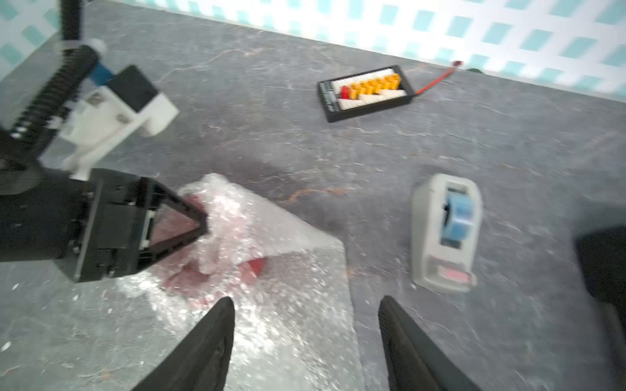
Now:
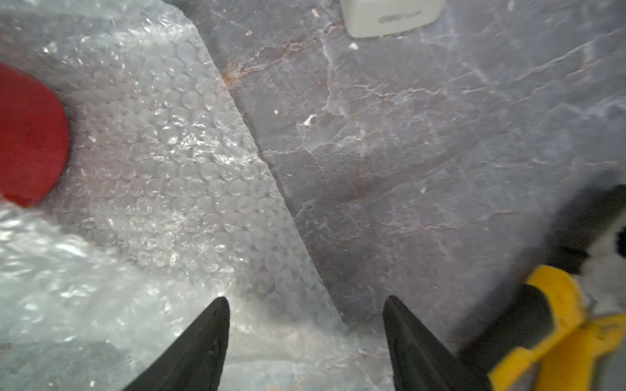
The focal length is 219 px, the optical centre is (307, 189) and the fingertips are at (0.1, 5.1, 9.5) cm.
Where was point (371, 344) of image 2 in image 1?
out of view
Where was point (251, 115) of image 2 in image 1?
[354, 298]
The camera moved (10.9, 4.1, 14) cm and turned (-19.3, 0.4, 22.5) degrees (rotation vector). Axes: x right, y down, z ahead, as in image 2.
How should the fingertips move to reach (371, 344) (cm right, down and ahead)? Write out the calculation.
Same point in image 1: out of view, so can't triangulate
Depth by eye ~ 11.9 cm
Right of the camera ~ 3.5 cm
Down from the camera ~ 7.8 cm
From the fingertips = (right, down, depth) - fingertips = (3.5, 7.8, 11.9) - (0.1, 5.1, 9.5) = (3.4, 2.7, 2.4) cm
Between the fingers? no
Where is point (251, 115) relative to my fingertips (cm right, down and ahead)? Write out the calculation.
Same point in image 1: (354, 298)
Lens distortion: small
With the camera's turn undone = (354, 298) rotated by (19.3, -0.4, -22.5) degrees = (370, 195)
Disparity in x = 370 - 251 = 119 px
Pixels from centre = 370 - 307 = 63 px
Depth = (focal length * move right - pixels from centre * move ahead) / disparity = (219 * 10.9 - 63 * 14) / 119 = (2387.1 - 882) / 119 = 1505.1 / 119 = 12.6 cm
Right of the camera ~ -3.2 cm
Down from the camera ~ -4.0 cm
From the fingertips = (right, down, depth) - fingertips = (-3.2, -4.0, 12.6) - (0.1, 5.1, 9.5) = (-3.3, -9.1, 3.1) cm
Between the fingers? no
